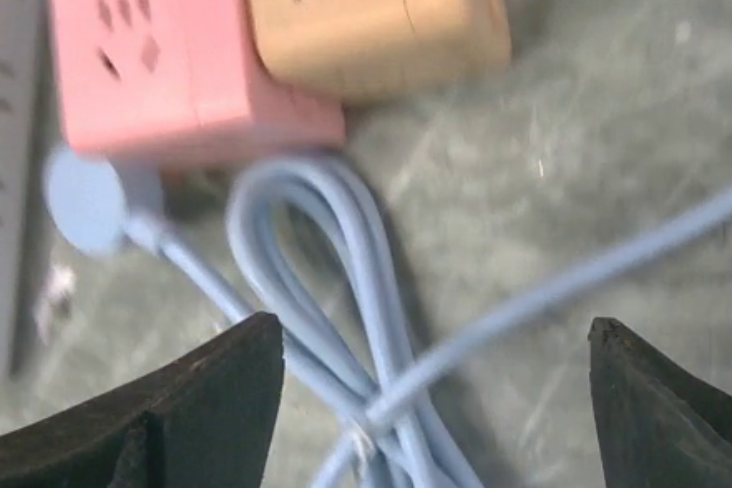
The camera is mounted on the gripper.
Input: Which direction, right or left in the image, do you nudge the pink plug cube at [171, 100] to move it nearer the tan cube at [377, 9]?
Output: right
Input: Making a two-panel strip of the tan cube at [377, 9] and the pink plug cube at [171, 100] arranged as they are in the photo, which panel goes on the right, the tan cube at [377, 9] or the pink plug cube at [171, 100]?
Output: the tan cube
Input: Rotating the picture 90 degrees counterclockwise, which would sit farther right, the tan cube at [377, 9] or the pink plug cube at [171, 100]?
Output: the pink plug cube
